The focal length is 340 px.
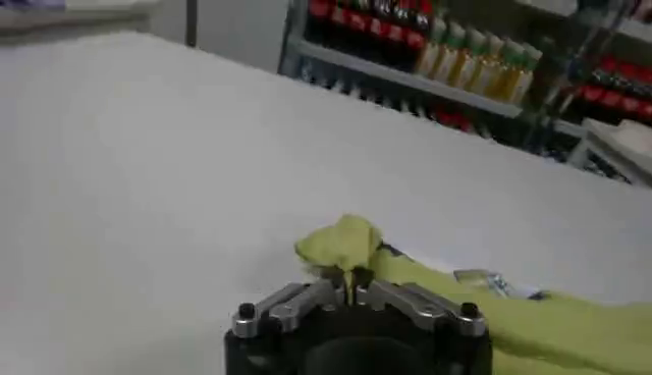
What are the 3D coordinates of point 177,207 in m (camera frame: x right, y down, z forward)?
(-0.122, 0.013, 0.275)

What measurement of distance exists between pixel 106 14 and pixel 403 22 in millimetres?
909

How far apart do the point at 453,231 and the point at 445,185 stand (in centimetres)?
10.0

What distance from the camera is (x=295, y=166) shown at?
0.377 m

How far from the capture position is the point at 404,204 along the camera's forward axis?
371mm

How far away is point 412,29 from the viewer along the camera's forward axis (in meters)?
1.197

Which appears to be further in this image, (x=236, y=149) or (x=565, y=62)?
(x=565, y=62)

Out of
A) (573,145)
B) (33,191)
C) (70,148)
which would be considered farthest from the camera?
(573,145)

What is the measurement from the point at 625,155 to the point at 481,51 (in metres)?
0.570

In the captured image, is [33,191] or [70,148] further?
[70,148]

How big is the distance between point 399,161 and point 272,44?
161.6 cm

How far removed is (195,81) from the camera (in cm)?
51.0

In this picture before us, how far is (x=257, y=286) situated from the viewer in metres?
0.231

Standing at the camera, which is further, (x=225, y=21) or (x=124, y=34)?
(x=225, y=21)

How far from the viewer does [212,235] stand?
25.9 centimetres

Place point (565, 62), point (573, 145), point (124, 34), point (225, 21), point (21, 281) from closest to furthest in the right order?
1. point (21, 281)
2. point (124, 34)
3. point (565, 62)
4. point (573, 145)
5. point (225, 21)

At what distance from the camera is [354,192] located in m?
0.364

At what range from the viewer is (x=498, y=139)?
4.558 ft

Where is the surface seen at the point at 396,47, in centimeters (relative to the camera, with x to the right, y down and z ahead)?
(25.9, -53.6, 124.4)

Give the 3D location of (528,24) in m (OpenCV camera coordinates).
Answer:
(0.837, -0.694, 1.387)

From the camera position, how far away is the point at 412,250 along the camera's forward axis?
0.307 m

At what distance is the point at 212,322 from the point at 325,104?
42.9cm

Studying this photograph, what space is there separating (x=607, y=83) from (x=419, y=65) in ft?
2.246
